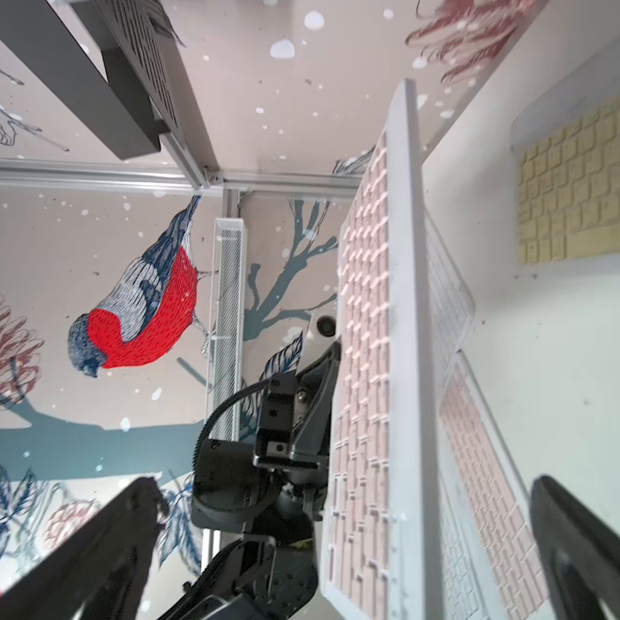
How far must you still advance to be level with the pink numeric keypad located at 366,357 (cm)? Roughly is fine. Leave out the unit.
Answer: 9
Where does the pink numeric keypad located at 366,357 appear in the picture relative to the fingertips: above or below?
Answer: above
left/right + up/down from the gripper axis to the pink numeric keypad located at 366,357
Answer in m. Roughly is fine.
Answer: 0.01 to the right and 0.03 down
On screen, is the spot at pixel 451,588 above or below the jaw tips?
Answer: below
